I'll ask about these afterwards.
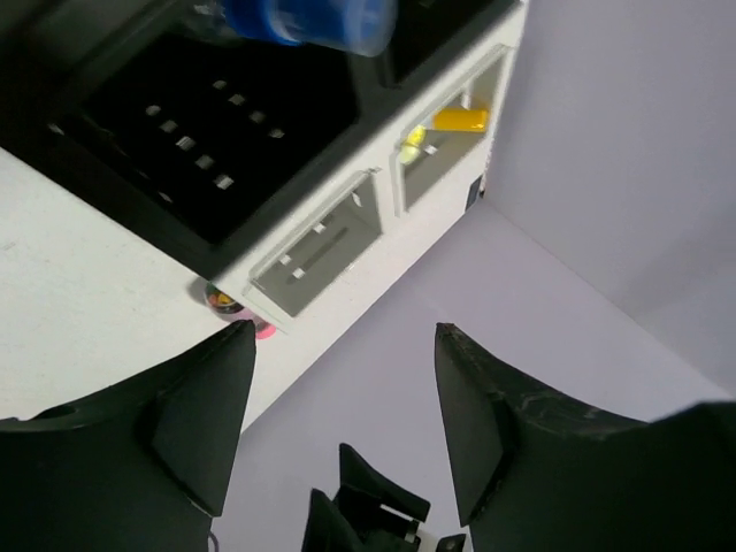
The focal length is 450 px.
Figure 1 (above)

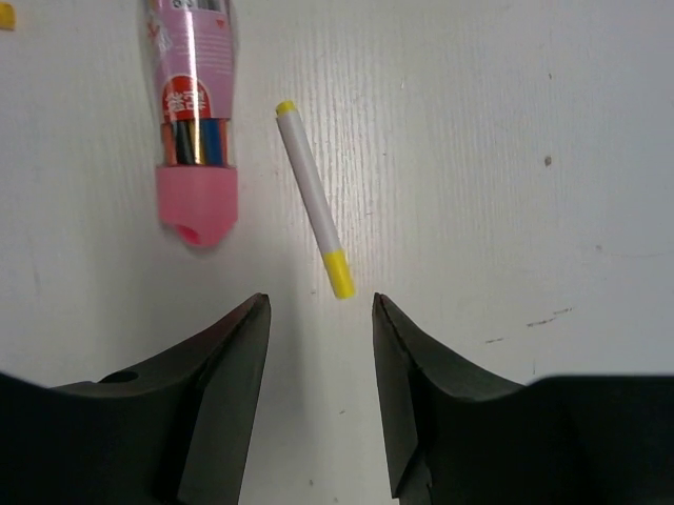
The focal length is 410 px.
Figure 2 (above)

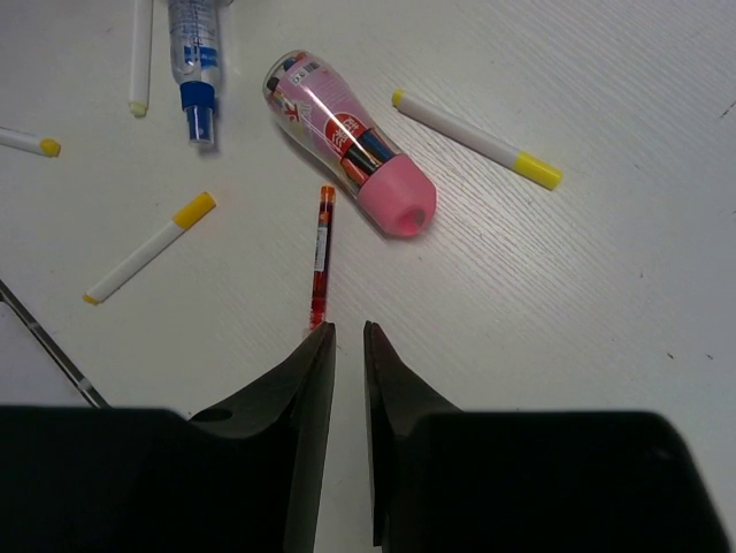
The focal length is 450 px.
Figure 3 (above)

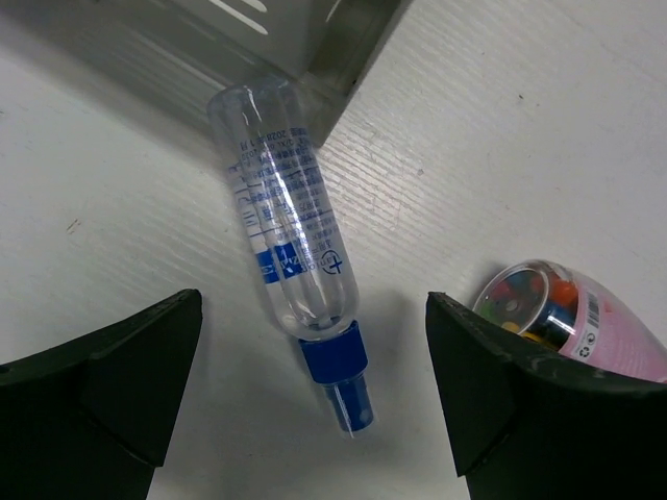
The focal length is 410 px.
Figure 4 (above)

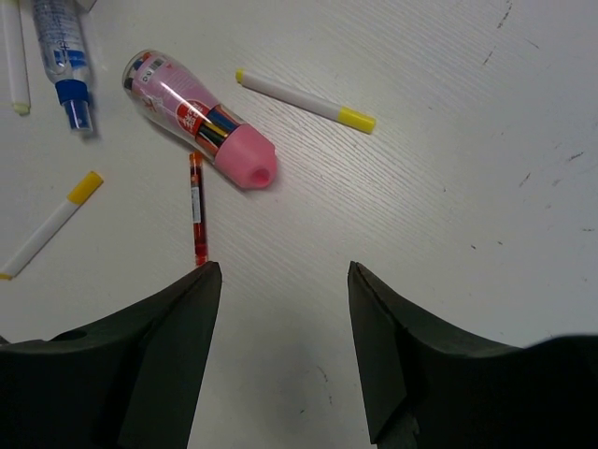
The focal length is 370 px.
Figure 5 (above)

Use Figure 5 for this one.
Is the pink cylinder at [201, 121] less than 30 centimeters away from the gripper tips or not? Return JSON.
{"result": true}
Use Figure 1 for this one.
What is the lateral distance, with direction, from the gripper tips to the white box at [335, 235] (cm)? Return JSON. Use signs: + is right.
{"right_cm": -1.0}
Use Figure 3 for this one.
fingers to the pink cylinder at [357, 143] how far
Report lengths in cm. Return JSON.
{"result_cm": 15.5}
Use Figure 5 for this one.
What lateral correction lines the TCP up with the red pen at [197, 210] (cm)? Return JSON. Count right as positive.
{"right_cm": -7.9}
